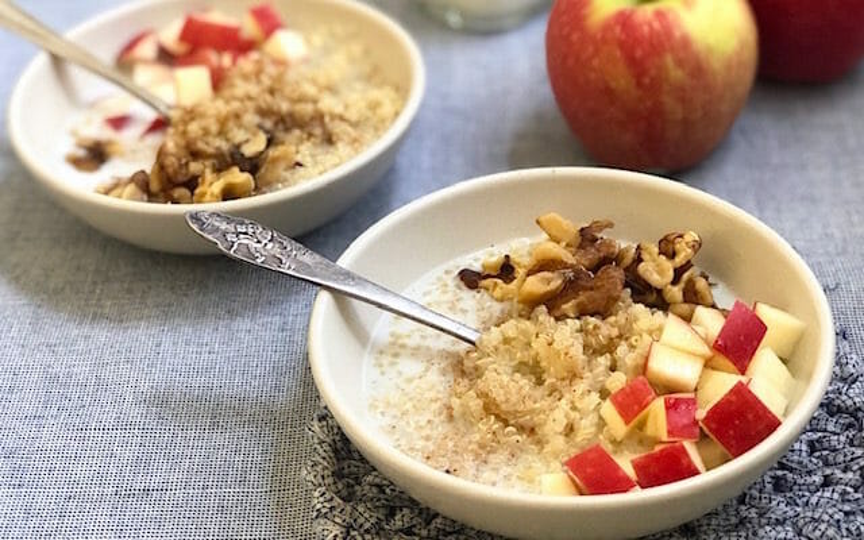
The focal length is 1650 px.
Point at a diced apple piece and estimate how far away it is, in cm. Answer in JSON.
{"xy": [739, 420], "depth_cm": 46.8}
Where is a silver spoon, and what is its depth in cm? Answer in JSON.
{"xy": [311, 267], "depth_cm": 51.9}
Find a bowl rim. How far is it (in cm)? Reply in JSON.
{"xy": [537, 500], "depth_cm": 44.0}
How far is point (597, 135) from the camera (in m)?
0.61
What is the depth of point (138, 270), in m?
0.60
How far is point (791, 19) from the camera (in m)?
0.65
